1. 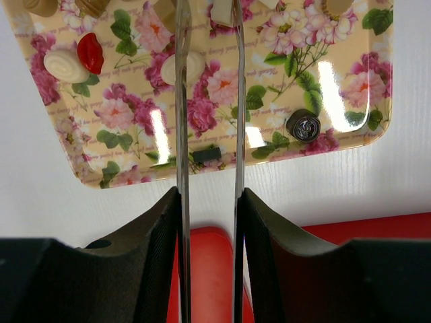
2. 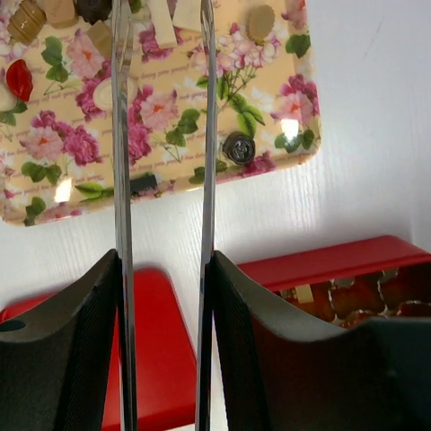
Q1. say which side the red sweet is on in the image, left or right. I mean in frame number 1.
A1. left

